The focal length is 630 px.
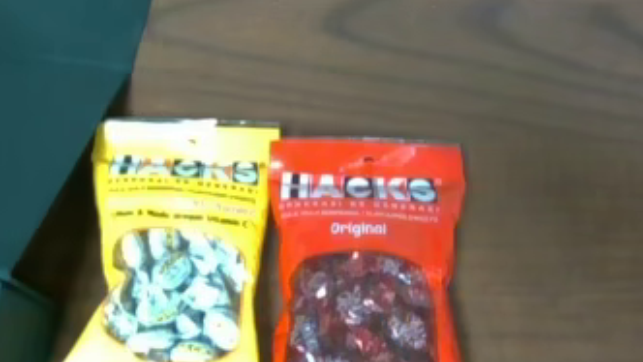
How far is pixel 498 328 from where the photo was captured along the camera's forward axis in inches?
14.35

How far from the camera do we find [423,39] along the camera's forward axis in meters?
0.433

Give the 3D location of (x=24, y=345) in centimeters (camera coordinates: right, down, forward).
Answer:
(-16.0, 8.8, 31.3)

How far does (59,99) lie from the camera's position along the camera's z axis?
387 millimetres

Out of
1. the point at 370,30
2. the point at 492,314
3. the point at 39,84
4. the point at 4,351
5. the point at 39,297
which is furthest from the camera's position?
the point at 370,30

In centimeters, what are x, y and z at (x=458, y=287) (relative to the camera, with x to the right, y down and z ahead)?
(7.6, 6.1, 37.2)

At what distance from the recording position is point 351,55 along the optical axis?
427 mm

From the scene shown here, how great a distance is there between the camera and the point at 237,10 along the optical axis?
0.438 m

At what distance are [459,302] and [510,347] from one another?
0.035 metres

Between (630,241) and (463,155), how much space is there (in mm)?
103

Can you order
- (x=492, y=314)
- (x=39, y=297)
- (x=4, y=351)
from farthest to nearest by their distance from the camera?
(x=492, y=314) > (x=39, y=297) > (x=4, y=351)

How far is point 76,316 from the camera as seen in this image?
0.355 meters

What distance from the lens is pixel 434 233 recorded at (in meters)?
0.358

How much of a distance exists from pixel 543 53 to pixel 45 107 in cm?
31.7

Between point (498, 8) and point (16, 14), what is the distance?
0.330 m

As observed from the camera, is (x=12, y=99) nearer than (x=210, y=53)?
Yes

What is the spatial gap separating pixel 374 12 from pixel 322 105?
77 millimetres

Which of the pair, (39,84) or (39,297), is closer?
(39,297)

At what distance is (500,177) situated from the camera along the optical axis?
0.398 m

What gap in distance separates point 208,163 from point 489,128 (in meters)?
0.174

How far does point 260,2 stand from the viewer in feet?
1.445

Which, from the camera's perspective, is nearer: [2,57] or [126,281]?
[126,281]

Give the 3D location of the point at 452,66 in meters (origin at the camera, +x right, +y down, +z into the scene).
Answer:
(0.081, -0.072, 0.426)
